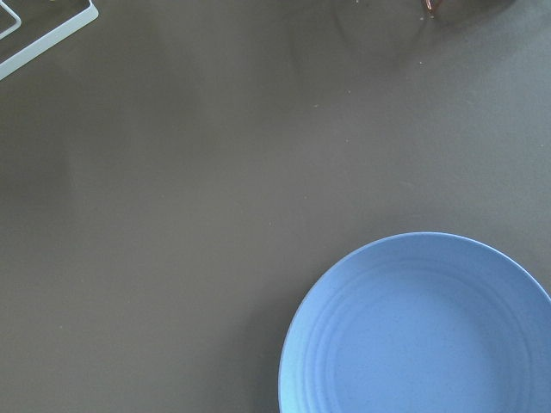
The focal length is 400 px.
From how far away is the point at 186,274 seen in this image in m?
0.323

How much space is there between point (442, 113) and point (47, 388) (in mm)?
392

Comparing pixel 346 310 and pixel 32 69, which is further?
pixel 32 69

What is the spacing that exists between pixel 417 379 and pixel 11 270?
0.333 metres

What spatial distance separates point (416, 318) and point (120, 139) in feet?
0.925

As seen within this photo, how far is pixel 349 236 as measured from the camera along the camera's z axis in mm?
332

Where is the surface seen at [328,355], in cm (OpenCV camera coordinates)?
(4.1, 11.3, 30.9)

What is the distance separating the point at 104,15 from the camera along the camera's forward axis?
34.7 centimetres

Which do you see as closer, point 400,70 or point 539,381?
point 539,381

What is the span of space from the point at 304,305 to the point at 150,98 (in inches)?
8.39

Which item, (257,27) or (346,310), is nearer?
(346,310)

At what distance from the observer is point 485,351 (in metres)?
0.311

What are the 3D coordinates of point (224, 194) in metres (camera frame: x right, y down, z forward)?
(-0.043, -0.012, 0.332)

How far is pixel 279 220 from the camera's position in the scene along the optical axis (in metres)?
0.330

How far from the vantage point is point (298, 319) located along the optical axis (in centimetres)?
29.5

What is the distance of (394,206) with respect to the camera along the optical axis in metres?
0.334

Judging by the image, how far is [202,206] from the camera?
330mm

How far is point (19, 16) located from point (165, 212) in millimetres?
212

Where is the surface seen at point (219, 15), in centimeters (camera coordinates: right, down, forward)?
(-5.0, -16.9, 34.9)

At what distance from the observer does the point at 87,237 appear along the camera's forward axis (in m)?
0.325

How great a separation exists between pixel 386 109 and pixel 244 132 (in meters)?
0.122
